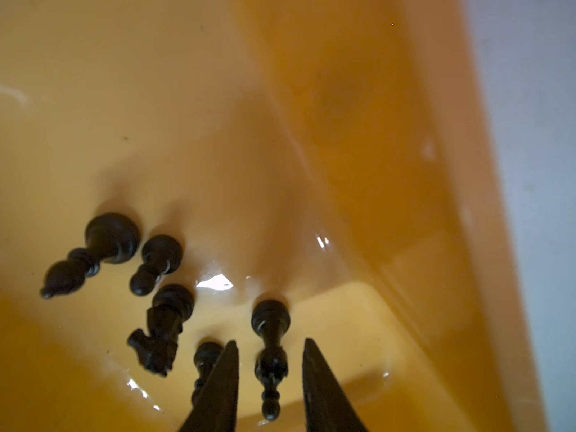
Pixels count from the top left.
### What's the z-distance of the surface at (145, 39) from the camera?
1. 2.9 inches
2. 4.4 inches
1

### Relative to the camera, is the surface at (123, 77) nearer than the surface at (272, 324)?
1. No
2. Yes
2

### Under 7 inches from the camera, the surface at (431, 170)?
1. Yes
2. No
1

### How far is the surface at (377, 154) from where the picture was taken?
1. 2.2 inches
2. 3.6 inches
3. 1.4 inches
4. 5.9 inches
2

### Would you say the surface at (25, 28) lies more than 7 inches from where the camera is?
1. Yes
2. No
2

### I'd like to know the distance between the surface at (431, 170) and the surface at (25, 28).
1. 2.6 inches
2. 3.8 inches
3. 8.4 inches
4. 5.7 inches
4

